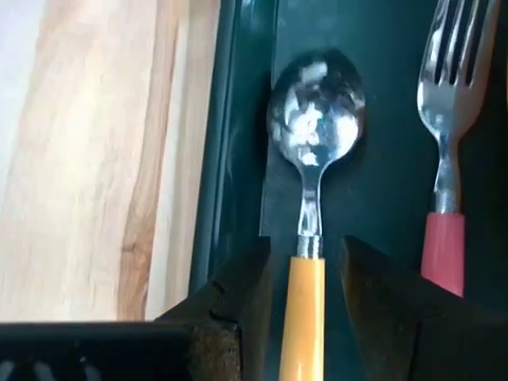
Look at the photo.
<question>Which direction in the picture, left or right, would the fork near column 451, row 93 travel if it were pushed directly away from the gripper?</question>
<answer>right</answer>
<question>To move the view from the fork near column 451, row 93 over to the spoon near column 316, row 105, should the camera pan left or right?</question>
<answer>left</answer>
